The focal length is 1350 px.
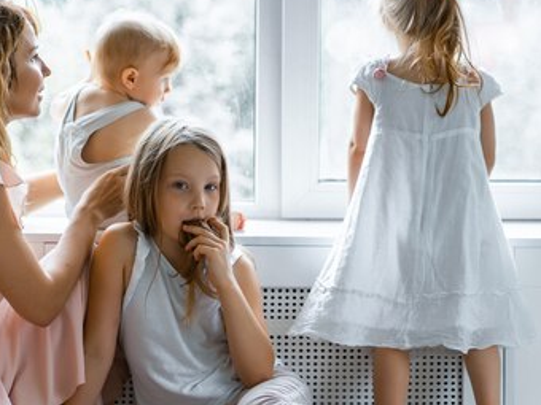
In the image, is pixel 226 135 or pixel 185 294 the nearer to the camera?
pixel 185 294

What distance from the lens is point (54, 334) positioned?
245cm

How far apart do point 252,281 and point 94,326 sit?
1.01 feet

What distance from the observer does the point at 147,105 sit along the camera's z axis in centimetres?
265

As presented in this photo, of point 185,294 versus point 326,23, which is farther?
point 326,23

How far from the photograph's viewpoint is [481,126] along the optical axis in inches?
104

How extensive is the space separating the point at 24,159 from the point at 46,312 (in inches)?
31.1

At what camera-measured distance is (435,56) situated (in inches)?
101

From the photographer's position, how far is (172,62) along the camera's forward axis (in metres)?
2.67

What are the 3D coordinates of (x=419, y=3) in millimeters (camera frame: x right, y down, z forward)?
(280, -375, 2564)

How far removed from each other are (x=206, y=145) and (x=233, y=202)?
583 millimetres

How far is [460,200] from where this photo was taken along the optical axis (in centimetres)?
257

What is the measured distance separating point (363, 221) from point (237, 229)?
1.00ft

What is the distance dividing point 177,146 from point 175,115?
1.86 feet

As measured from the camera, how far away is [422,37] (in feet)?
8.43

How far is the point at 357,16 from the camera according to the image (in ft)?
9.82

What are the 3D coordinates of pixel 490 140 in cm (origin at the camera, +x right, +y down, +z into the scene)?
(43, -12, 264)

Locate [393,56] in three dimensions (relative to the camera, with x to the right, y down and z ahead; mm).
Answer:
(239, -284, 2634)

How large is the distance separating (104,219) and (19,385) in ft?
1.15

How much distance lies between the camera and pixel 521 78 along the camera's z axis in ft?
9.92
